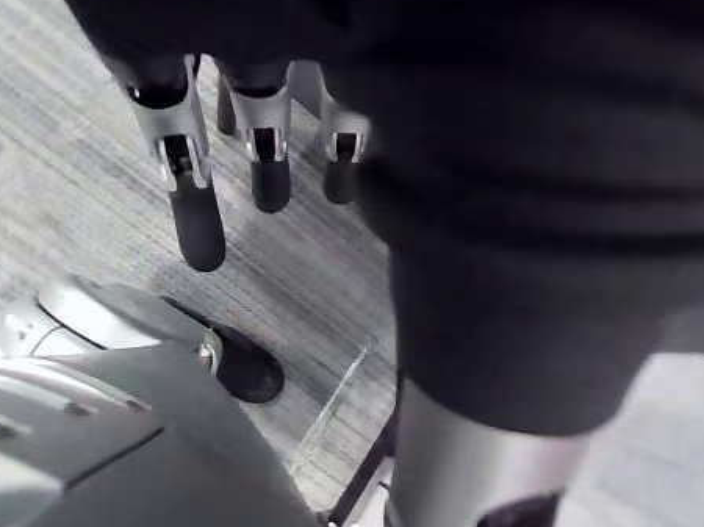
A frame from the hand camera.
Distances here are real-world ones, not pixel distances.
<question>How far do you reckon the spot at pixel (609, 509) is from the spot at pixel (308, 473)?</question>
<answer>~36.7 cm.</answer>
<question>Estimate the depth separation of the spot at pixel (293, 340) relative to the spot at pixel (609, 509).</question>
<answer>~25.8 cm.</answer>
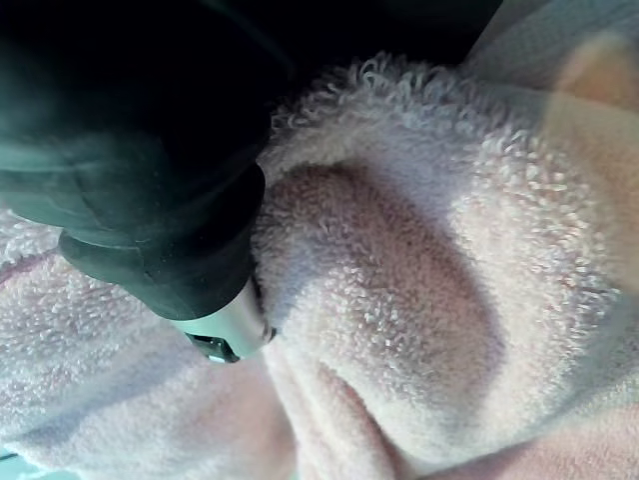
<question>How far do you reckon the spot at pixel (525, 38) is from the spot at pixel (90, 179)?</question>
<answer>~11.5 cm.</answer>
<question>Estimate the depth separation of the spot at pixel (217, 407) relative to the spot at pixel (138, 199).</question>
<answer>~7.6 cm.</answer>
